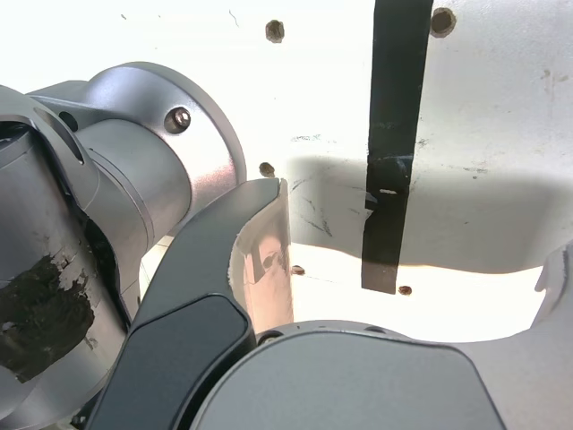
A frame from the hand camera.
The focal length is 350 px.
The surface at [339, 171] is 0.0 inches above the work surface.
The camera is 6.0 inches above the work surface.
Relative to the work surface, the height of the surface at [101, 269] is 3.2 inches.
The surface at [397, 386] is 4.8 inches above the work surface.
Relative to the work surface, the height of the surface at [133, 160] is 1.7 inches.
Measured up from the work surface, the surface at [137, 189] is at 2.1 inches.
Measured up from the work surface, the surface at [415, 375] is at 4.7 inches.
